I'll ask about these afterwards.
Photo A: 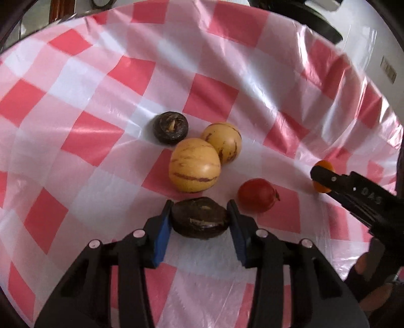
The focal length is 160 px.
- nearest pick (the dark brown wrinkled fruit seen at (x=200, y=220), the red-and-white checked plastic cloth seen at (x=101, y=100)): dark brown wrinkled fruit
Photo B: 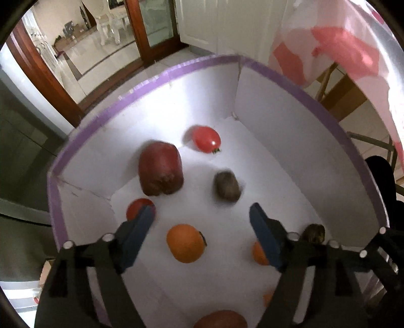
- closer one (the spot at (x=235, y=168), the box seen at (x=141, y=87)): box seen at (x=141, y=87)
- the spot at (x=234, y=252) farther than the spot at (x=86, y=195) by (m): 0.022
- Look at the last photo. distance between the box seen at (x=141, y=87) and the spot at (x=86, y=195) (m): 0.130
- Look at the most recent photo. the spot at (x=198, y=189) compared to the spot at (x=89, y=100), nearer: spot at (x=198, y=189)
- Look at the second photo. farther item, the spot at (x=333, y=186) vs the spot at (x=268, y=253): spot at (x=333, y=186)
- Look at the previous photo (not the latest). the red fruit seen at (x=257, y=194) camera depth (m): 0.123
